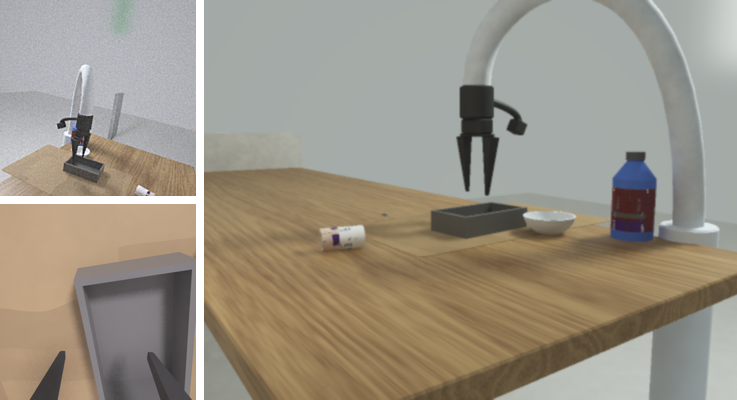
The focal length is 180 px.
I want to know how far the tray at (x=139, y=321) is from the camera. 18.7 centimeters
What's the distance between the spot at pixel (x=182, y=223) and the spot at pixel (x=181, y=378)? 14.5 centimeters
Where along the depth axis is the spot at pixel (x=32, y=390), counting from the camera? 23.0 centimeters
How much farther away does the spot at pixel (x=3, y=343) sit than the spot at pixel (x=69, y=246)? 4.2 centimeters
Does the spot at pixel (x=149, y=270) or the spot at pixel (x=18, y=329) sit farther from the camera? the spot at pixel (x=18, y=329)
